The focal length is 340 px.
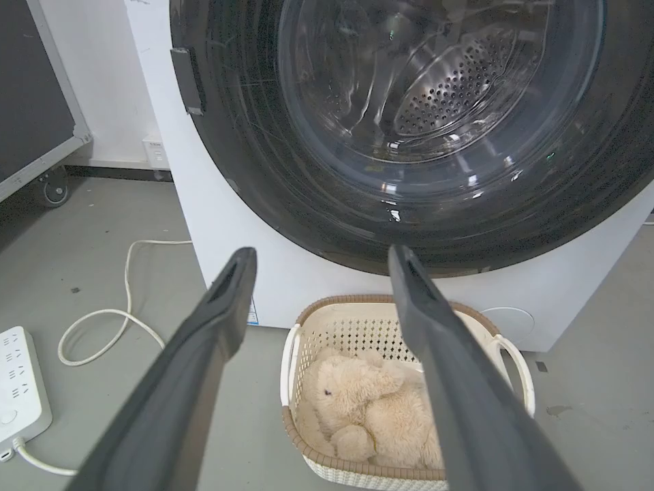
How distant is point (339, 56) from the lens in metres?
0.351

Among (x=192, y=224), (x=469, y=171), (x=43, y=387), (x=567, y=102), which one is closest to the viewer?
(x=567, y=102)

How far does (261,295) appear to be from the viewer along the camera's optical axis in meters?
0.566

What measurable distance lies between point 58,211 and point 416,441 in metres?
1.165

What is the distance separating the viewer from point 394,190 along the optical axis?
0.417 metres

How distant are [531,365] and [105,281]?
914mm

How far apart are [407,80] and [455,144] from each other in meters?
0.097

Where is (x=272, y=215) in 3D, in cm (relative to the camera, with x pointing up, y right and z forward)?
(3.6, -6.7, 40.9)

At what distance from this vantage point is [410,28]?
0.331 metres

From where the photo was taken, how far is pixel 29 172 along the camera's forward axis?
2.832 ft

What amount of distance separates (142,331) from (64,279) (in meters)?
0.298

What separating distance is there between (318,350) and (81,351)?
18.32 inches

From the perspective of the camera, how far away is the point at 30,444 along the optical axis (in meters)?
0.505

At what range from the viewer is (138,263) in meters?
0.815

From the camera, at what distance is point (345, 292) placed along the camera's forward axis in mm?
536

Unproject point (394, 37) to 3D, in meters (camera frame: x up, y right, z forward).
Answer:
(0.217, 0.070, 0.337)

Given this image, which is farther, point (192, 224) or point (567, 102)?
point (192, 224)

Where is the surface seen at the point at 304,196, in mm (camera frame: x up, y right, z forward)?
(59, -28, 400)

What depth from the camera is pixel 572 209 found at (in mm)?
347

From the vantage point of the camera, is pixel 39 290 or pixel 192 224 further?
pixel 39 290

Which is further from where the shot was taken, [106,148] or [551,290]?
[106,148]

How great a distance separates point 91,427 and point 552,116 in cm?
77.0

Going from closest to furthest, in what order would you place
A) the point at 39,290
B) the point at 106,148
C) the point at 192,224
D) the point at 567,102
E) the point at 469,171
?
the point at 567,102
the point at 469,171
the point at 192,224
the point at 39,290
the point at 106,148
